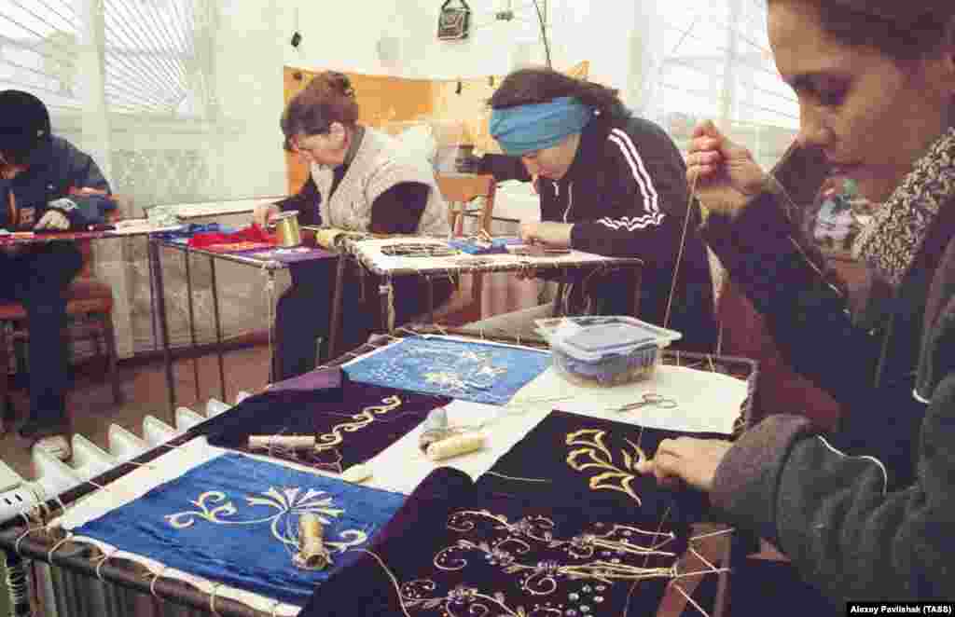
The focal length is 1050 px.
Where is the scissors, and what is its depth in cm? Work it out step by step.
Position in the image: (649, 401)
Edge pixels: (617, 408), (675, 400)
Apparent size = √((675 - 617)² + (408 - 400)²) = 59 px
Actual size ≈ 8.0 cm
Depth = focal length × actual size / apparent size = 1050 × 8.0 / 59 = 142.4 cm
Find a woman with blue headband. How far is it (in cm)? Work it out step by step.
Position in the image: (605, 201)
Edge pixels: (521, 70), (707, 350)
Apparent size = √((707 - 521)² + (350 - 70)²) = 336 px
Actual size ≈ 74.9 cm
Depth = focal length × actual size / apparent size = 1050 × 74.9 / 336 = 234.1 cm
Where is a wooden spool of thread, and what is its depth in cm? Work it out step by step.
Position in the image: (282, 441)
Edge pixels: (248, 441), (314, 441)
Apparent size = 314 - 248 = 66 px
Actual size ≈ 7.9 cm
Depth = focal length × actual size / apparent size = 1050 × 7.9 / 66 = 125.7 cm
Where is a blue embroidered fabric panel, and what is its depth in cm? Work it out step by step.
Position in the image: (245, 523)
Edge pixels: (76, 528), (400, 505)
Apparent size = √((400 - 76)² + (528 - 505)²) = 325 px
Actual size ≈ 34.2 cm
Depth = focal length × actual size / apparent size = 1050 × 34.2 / 325 = 110.5 cm
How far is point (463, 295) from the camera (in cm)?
295.3
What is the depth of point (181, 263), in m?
3.786
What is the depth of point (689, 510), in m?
1.109
